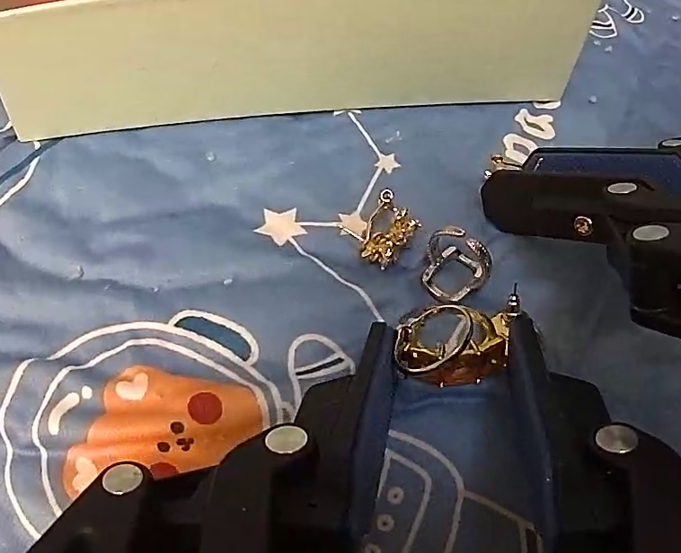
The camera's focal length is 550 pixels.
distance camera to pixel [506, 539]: 10.5 cm
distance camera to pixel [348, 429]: 8.8 cm
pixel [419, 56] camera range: 16.0 cm
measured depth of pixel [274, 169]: 16.1 cm
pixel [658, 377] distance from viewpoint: 12.8 cm
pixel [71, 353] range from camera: 12.2 cm
